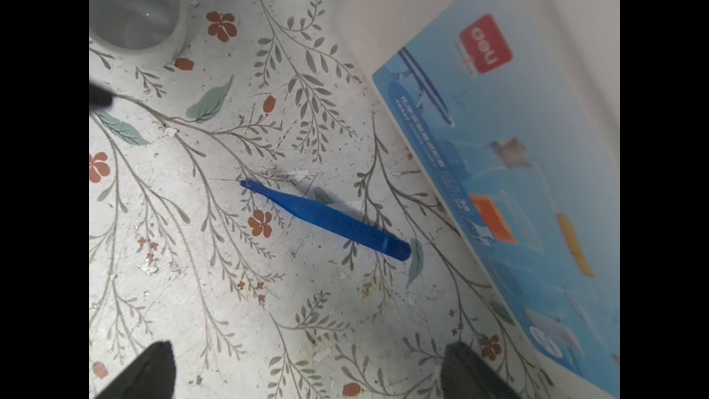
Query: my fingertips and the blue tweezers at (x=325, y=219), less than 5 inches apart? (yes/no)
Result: yes
